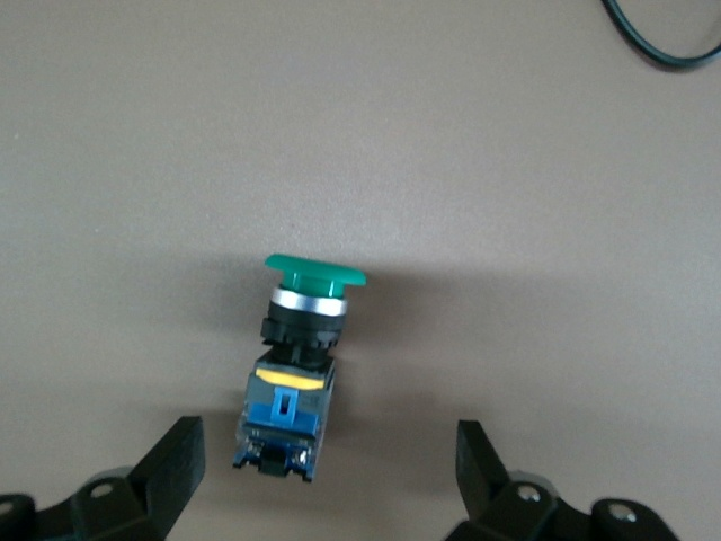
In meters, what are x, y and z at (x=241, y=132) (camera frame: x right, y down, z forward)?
(-0.052, -0.060, 0.185)

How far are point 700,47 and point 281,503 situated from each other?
0.264 m

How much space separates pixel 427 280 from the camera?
186 mm

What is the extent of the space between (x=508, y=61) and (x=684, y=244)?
0.108m

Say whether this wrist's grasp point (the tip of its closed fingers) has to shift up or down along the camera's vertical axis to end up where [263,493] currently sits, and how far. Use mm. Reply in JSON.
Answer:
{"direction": "down", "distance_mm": 36}

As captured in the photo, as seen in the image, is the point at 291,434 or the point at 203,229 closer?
the point at 291,434

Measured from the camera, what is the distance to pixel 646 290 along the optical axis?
18.5 cm

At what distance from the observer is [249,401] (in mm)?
154

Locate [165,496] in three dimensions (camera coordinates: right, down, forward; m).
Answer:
(-0.055, 0.062, 0.120)

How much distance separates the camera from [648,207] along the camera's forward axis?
0.185 meters

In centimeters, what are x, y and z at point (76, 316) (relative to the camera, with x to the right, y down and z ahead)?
(-12.4, 1.9, 18.6)

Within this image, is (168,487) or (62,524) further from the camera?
(168,487)

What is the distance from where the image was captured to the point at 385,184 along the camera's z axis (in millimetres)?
185

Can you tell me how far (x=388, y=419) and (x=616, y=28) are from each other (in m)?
0.193

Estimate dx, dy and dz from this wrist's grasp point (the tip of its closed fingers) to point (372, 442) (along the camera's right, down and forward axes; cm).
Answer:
(1.5, 1.3, 2.3)

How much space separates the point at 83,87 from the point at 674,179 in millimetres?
256

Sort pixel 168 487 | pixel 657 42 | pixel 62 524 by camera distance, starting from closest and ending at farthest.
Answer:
pixel 62 524 < pixel 168 487 < pixel 657 42

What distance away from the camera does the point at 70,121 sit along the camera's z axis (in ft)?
0.607

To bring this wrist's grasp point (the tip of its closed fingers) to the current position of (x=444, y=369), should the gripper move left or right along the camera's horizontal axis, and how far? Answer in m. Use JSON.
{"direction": "right", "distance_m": 0.045}

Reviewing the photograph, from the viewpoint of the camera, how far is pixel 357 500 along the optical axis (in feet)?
0.613

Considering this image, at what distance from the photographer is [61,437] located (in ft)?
0.612

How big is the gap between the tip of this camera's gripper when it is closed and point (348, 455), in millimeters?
30

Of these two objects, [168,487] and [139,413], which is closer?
[168,487]

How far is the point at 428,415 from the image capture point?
186 mm

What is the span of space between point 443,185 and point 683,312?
0.383 ft

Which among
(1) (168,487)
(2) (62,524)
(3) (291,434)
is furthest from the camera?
(3) (291,434)

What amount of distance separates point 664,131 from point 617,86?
28 millimetres
